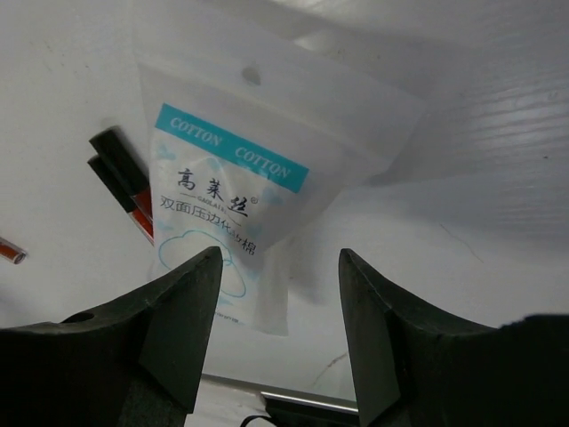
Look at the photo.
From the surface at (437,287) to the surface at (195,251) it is 13.0 cm.
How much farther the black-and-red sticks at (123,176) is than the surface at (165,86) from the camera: 3.7 cm.
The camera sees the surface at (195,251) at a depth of 16.7 cm.
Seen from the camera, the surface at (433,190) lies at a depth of 15.4 cm.
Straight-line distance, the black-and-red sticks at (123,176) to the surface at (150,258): 9.1 cm.
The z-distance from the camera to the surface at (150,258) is 27.3 cm.
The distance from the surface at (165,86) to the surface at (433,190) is 13.4 cm.
